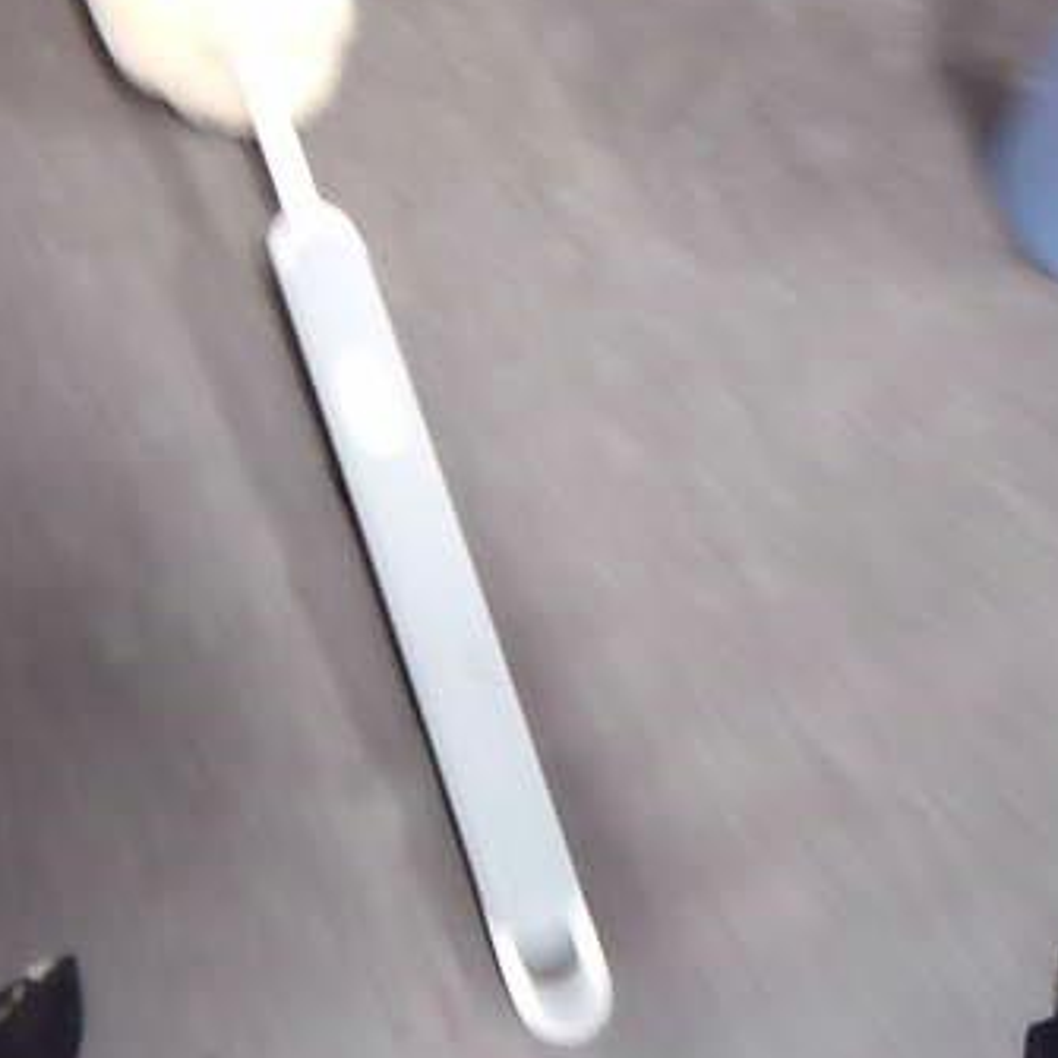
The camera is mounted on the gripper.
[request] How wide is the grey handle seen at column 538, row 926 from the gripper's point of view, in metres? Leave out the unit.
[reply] 0.018
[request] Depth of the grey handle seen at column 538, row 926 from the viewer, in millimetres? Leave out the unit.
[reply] 268
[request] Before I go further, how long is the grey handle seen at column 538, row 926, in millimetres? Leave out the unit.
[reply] 177
